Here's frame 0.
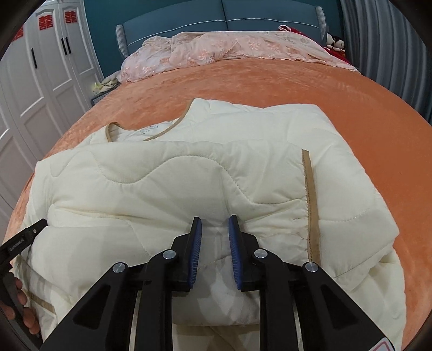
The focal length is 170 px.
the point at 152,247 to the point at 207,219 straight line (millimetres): 45
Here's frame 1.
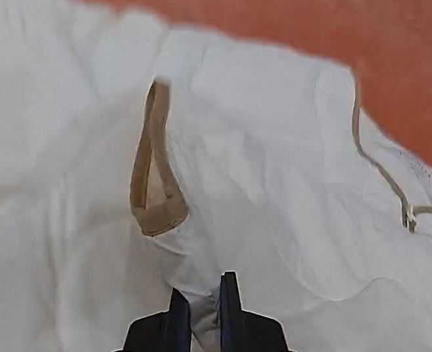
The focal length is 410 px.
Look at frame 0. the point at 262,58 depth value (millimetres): 776
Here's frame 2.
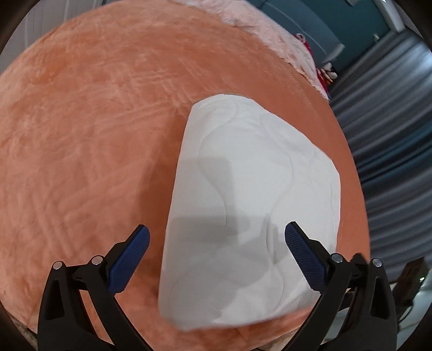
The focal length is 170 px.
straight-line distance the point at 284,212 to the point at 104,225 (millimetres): 198
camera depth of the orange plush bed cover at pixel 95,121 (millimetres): 189
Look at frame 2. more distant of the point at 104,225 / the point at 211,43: point at 211,43
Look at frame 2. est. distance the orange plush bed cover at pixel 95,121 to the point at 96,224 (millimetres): 146
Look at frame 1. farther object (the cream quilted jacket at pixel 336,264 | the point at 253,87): point at 253,87
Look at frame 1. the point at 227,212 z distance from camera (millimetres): 211
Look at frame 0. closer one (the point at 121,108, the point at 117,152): point at 117,152
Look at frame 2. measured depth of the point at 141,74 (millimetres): 263
